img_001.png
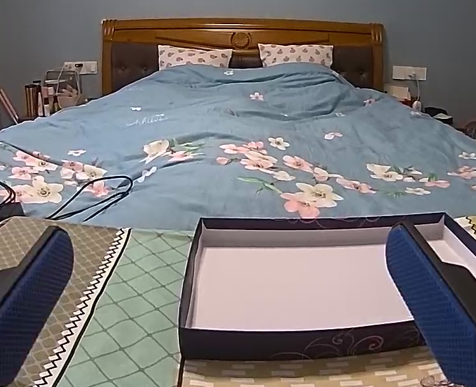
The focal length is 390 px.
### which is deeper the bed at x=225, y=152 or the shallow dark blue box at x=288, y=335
bed

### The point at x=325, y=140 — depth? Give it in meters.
1.24

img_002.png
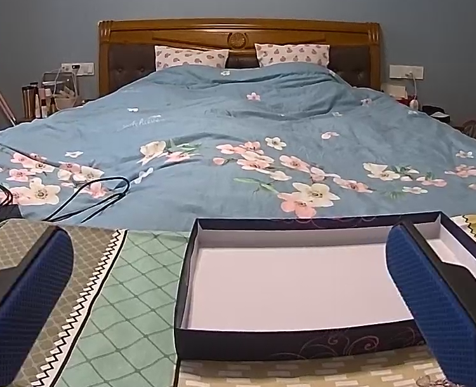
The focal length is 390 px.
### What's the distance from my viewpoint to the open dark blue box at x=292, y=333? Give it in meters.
0.27

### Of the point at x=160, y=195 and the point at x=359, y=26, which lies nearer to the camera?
point at x=160, y=195

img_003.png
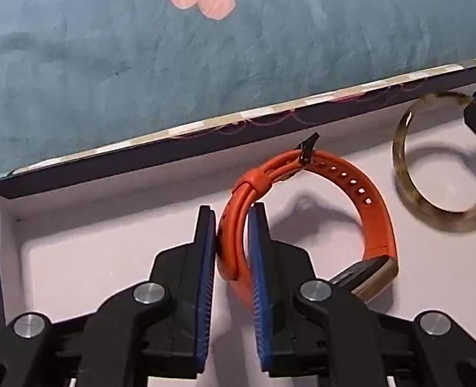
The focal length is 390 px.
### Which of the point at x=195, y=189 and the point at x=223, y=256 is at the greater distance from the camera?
point at x=195, y=189

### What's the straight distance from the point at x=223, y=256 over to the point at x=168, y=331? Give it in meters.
0.05

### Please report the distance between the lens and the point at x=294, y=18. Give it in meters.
0.34

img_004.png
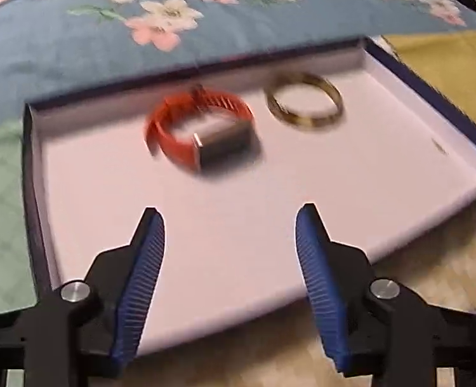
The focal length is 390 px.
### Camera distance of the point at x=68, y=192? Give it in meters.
0.23

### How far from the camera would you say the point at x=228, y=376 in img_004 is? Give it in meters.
0.17

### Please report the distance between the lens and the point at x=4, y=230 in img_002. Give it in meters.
0.43

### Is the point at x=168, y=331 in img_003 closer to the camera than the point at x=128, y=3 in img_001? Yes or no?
Yes

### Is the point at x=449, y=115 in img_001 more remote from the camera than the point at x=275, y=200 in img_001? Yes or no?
Yes

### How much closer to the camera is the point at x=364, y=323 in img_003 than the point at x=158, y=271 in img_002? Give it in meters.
0.32

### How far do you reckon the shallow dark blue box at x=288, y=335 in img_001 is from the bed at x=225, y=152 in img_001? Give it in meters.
0.66

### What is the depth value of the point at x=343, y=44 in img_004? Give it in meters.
0.33

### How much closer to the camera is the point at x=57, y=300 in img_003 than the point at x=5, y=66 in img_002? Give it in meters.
2.30

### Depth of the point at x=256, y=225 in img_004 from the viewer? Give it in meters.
0.23

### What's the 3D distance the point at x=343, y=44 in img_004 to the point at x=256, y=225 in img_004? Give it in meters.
0.20

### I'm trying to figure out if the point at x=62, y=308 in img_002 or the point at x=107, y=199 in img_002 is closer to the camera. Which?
point at x=62, y=308 in img_002

